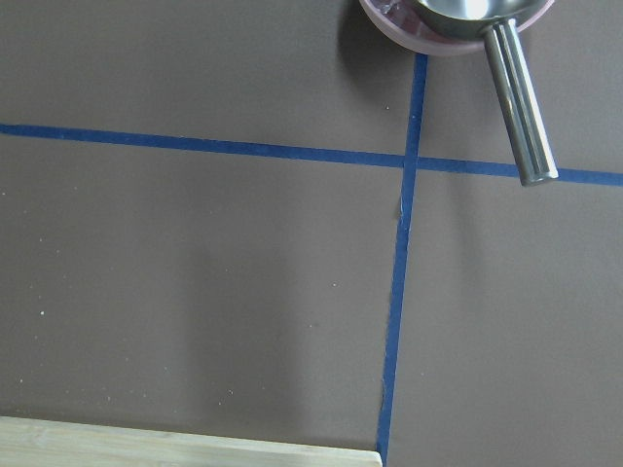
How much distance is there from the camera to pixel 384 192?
14.57 inches

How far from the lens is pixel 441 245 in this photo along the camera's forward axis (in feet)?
1.21

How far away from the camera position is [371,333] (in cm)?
37.5

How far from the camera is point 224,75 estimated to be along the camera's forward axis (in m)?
0.37

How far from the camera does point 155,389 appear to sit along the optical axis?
385 millimetres

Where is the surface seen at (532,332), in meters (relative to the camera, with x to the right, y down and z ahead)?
(0.182, 0.083, 0.369)

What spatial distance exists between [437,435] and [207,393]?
0.646 ft

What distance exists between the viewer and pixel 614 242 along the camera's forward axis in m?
0.36

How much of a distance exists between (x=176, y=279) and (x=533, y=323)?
11.78 inches

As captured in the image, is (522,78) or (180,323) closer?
(522,78)

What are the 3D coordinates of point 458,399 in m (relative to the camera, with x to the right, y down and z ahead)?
(0.122, 0.140, 0.374)

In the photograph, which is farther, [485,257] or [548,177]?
[485,257]

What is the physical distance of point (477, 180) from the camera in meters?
0.37

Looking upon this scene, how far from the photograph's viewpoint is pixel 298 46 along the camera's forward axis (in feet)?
1.21

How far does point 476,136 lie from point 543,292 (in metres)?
0.14

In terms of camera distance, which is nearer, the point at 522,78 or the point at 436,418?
the point at 522,78

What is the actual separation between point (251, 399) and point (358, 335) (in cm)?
10.6

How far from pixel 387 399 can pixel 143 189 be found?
0.27m

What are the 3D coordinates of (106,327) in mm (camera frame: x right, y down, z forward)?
(-176, 82, 384)

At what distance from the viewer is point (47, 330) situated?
1.268ft

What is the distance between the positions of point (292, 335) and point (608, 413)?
0.27 m
